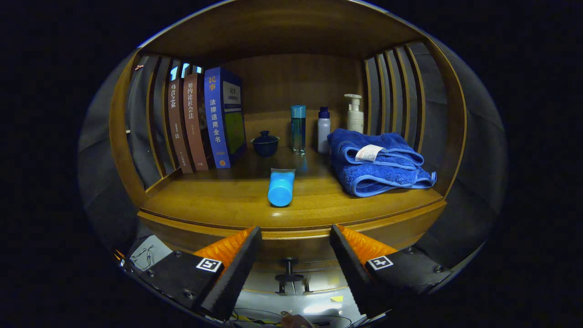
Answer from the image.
Measured from the camera, is the folded towel farther than the spot at pixel column 293, row 164? Reply YES or NO. -> NO
Locate a tube and estimate the distance from the camera (centimetres). -> column 281, row 187, 16 centimeters
How much depth separates the spot at pixel column 420, row 185 from the lidded cup at column 265, row 143, in centimetres? Roughly is fine. Digits only. -> 16
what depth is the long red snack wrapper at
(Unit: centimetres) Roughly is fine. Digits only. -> Not found
